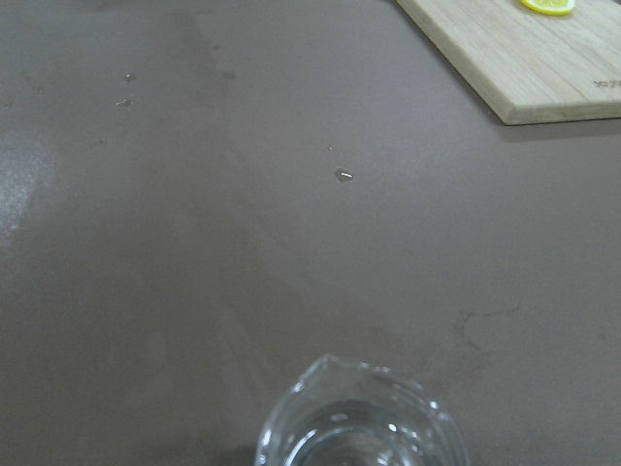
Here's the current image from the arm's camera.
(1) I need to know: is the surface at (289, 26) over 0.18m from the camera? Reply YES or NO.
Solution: YES
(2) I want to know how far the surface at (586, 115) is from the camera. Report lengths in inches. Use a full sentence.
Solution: Along the camera's viewing axis, the surface at (586, 115) is 13in out.
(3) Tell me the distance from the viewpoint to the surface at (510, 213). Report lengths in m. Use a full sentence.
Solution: The distance from the camera to the surface at (510, 213) is 0.27m.
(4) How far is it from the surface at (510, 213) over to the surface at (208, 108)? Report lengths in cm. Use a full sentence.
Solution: From the surface at (510, 213) to the surface at (208, 108) it is 22cm.
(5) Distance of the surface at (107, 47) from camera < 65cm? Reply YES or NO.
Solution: YES
